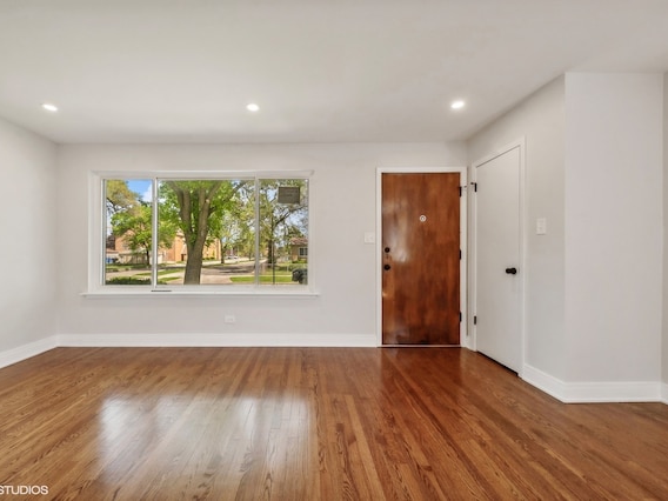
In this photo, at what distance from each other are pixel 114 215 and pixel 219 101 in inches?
90.0

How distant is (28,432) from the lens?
1931 mm

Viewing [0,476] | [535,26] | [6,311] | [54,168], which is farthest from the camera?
[54,168]

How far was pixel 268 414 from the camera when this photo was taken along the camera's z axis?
217 cm

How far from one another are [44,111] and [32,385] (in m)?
2.46

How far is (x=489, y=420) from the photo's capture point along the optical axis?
2150 mm

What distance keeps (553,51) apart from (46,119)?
4.40 meters

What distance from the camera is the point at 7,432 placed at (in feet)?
6.33

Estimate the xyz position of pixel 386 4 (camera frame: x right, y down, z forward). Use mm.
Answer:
(279, -1323, 1710)

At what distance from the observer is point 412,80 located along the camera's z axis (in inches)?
96.9

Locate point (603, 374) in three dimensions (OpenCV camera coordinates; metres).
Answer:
(2.05, 0.94, 2.46)

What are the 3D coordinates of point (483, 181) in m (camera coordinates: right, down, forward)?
(1.64, -0.75, 3.52)

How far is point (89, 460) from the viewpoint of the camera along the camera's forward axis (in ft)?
5.51

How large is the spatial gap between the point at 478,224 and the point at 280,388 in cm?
274

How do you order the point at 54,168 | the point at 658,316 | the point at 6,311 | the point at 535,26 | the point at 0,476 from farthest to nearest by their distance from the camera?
the point at 54,168 → the point at 6,311 → the point at 658,316 → the point at 535,26 → the point at 0,476

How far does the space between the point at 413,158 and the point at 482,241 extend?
4.16 ft

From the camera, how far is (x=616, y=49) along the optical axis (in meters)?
2.15

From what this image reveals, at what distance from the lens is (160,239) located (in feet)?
12.9

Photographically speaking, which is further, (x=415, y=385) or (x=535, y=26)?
(x=415, y=385)

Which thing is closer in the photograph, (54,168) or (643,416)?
(643,416)

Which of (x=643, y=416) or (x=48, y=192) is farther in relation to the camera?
(x=48, y=192)

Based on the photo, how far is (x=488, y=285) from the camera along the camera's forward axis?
3444mm

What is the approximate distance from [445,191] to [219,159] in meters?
2.77
